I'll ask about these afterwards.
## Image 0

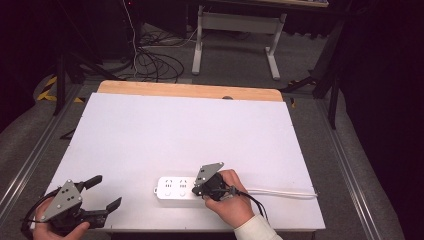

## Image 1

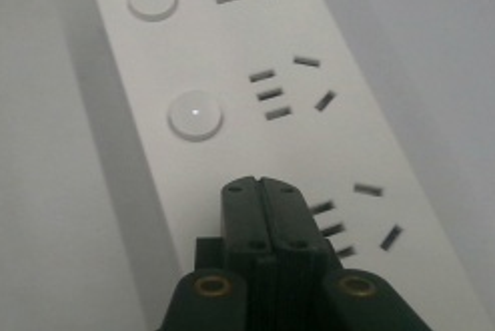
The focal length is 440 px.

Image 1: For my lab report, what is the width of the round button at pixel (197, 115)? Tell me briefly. Roughly 0.015 m.
